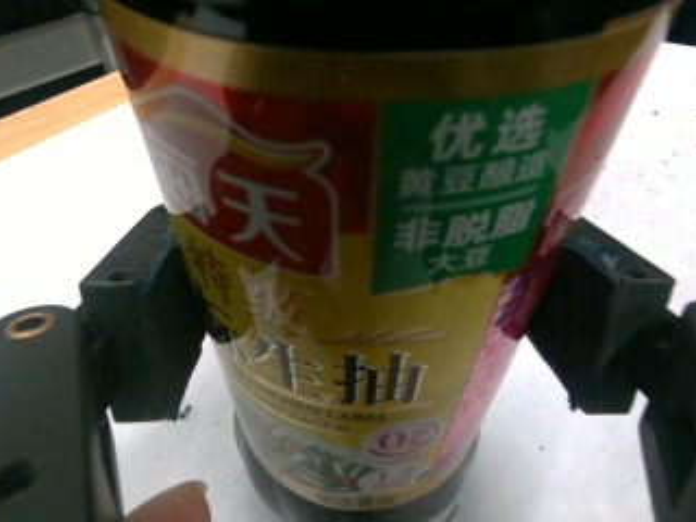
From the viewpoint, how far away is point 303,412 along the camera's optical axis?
6.8 centimetres

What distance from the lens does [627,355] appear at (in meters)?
0.074

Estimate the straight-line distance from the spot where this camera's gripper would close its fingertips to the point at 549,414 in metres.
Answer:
0.098

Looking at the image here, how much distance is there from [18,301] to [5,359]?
6.24 inches

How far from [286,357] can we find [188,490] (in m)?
0.102

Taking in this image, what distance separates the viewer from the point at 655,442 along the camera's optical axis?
0.070 meters

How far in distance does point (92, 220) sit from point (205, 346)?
0.101 metres

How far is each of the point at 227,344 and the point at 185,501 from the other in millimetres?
92

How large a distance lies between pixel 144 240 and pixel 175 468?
9.5 cm

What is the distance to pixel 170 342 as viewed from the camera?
0.242 feet

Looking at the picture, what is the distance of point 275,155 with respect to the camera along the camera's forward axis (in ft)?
0.135

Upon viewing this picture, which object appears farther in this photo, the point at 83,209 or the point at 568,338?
the point at 83,209

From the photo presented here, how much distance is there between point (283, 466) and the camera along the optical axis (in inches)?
3.47

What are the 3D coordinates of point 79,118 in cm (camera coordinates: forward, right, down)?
(33.4, -19.5, -10.3)

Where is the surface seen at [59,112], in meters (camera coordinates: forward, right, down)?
(0.341, -0.214, -0.111)

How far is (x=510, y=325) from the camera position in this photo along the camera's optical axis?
65mm

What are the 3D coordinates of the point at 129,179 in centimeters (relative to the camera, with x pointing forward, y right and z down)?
(24.7, -11.7, -4.3)

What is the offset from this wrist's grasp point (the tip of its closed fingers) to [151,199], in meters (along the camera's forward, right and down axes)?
(0.127, -0.101, -0.027)

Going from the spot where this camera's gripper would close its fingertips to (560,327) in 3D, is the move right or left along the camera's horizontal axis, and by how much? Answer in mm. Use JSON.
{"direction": "right", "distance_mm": 36}

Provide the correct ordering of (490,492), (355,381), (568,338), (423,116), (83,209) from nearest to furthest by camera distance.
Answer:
(423,116)
(355,381)
(568,338)
(490,492)
(83,209)

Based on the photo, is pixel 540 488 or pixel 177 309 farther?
pixel 540 488

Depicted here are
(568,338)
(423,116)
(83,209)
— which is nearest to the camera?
(423,116)

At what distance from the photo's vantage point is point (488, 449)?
148 millimetres

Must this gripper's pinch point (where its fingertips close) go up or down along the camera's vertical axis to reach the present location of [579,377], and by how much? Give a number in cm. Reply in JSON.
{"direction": "down", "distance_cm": 2.4}

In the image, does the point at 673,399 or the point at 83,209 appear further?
the point at 83,209

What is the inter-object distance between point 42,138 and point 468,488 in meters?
0.338

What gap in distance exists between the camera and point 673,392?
0.068 meters
